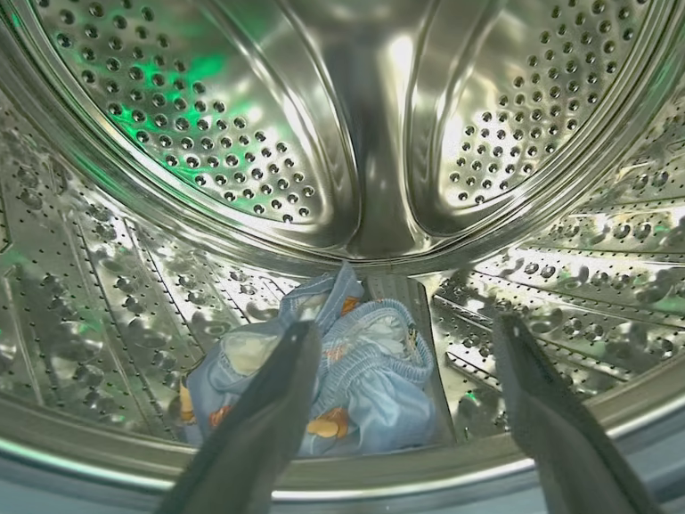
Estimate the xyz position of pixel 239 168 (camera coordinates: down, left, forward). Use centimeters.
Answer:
(-7.1, 8.3, 37.4)

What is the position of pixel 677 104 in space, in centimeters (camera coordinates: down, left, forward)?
(-11.6, -25.1, 29.2)

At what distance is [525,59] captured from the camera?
336mm

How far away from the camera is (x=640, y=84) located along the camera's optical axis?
31.7 cm

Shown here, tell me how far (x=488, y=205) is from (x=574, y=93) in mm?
121

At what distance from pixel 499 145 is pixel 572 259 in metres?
0.120

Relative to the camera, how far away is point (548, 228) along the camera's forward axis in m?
0.371

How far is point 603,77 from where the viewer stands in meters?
0.329

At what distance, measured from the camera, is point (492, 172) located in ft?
1.280

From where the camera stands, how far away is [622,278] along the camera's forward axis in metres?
0.291

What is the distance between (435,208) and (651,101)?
19.9 centimetres

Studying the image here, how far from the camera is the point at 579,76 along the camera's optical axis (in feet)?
1.095

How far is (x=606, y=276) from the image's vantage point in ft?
0.994

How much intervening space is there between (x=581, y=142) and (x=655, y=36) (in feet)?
0.316

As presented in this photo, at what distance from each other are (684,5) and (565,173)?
0.151m

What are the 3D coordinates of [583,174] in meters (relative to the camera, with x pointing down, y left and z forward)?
(-0.073, -0.209, 0.357)

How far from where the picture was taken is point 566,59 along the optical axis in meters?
0.330
